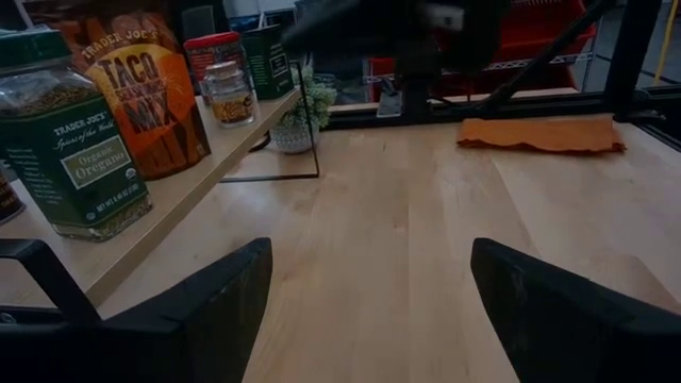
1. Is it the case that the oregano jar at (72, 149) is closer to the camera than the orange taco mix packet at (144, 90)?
yes
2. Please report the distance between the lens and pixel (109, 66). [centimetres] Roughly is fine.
approx. 22 centimetres
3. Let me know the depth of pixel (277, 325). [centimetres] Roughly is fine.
approx. 31 centimetres
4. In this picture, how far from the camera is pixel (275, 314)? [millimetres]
approx. 321 millimetres
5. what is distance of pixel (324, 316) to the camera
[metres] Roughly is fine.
approx. 0.31 metres
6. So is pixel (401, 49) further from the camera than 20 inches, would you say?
no
